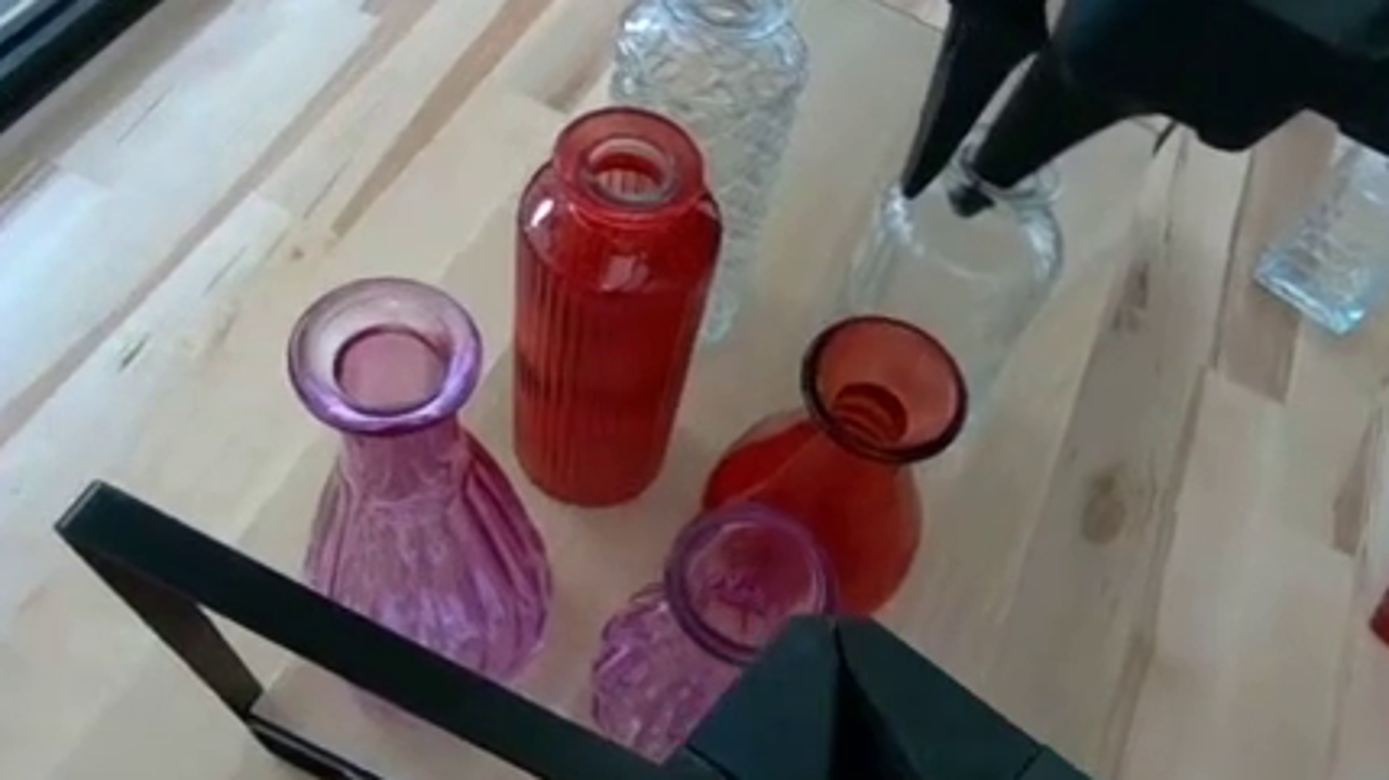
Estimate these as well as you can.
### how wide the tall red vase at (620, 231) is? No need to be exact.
5 cm

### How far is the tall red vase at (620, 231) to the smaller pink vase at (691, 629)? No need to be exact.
9 cm

